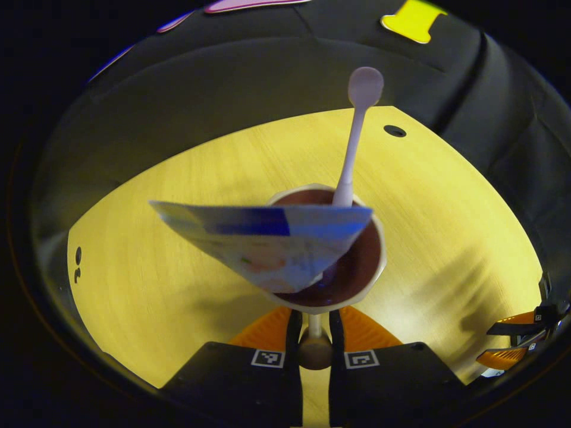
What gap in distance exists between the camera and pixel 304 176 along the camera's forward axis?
0.276 meters

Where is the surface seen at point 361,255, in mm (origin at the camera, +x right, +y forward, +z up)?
(41, 95, -26)

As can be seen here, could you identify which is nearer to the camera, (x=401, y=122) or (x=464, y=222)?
(x=464, y=222)

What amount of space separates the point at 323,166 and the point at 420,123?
0.368 metres

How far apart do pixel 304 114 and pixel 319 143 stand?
10.6 centimetres

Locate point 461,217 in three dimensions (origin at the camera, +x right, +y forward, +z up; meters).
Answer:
(0.292, 0.218, -0.004)

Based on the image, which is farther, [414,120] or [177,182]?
[414,120]

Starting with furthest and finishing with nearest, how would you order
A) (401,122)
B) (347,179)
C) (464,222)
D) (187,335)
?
(401,122), (464,222), (187,335), (347,179)

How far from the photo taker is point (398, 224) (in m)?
0.229

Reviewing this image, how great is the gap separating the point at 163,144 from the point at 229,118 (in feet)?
0.440

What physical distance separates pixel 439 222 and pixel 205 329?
0.364 meters

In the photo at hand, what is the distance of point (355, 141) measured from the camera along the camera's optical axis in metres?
0.086

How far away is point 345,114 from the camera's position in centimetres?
37.6

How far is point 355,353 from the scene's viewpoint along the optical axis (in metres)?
0.056

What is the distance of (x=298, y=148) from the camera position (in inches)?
12.33

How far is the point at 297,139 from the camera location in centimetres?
32.7

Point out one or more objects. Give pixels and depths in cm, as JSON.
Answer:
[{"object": "cup", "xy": [375, 261], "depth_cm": 8.6}]

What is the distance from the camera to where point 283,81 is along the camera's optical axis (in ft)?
0.834
